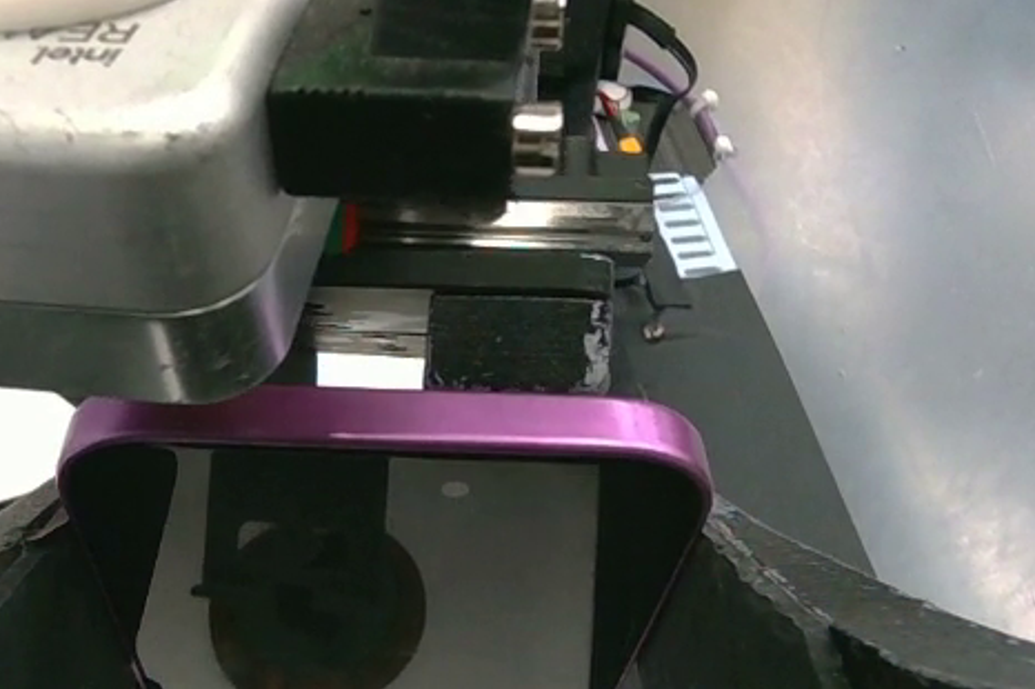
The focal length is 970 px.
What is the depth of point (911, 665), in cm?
6.9
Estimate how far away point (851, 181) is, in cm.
50.6
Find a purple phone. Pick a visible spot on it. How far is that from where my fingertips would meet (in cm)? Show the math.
Where the fingertips would meet: at (388, 477), depth ≈ 14.9 cm
Purple phone: at (389, 558), depth ≈ 11.0 cm
Forward = object depth - fingertip depth = 11.0 - 14.9 = -3.9 cm
Right of the fingertips ≈ 0.1 cm
Down from the fingertips ≈ 0.5 cm
Total distance = √(forward² + right² + down²) = √((-3.9)² + 0.1² + 0.5²) = 3.9 cm
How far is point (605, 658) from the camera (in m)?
0.121
